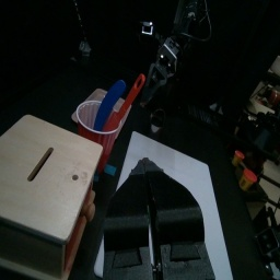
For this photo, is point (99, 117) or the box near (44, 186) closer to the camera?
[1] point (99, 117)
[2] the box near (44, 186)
[2] the box near (44, 186)
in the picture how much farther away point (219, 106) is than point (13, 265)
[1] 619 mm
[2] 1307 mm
[1] 619 mm
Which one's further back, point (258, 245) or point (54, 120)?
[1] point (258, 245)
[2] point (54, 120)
[2] point (54, 120)
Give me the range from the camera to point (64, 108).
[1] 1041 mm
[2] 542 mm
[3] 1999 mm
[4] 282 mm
[2] 542 mm
